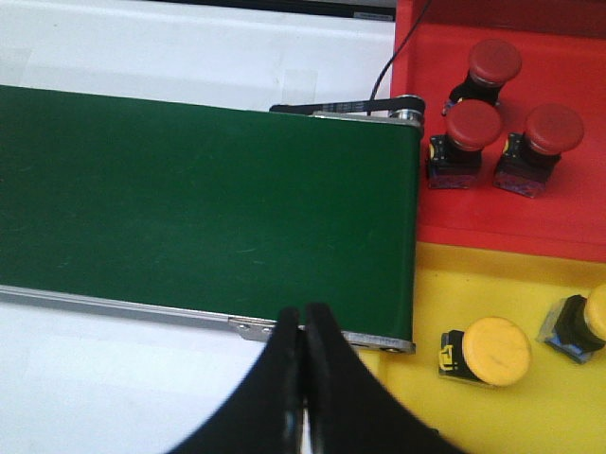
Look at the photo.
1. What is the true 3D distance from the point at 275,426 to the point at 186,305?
Around 0.229 m
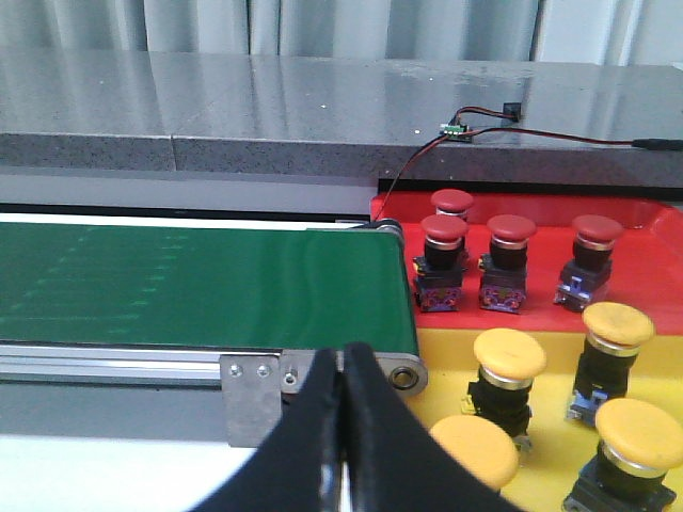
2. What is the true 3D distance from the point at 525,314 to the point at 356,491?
Around 0.399 m
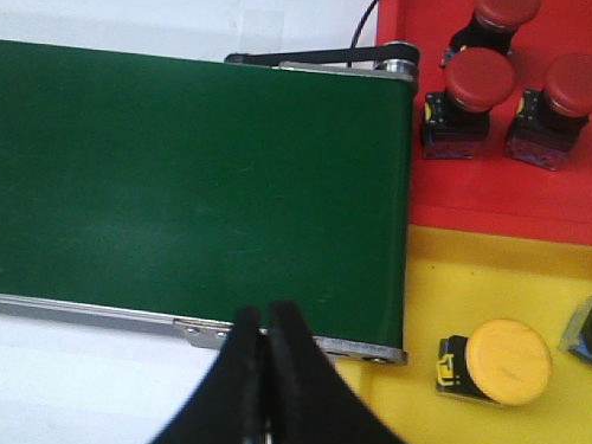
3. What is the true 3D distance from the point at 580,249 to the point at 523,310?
Around 0.048 m
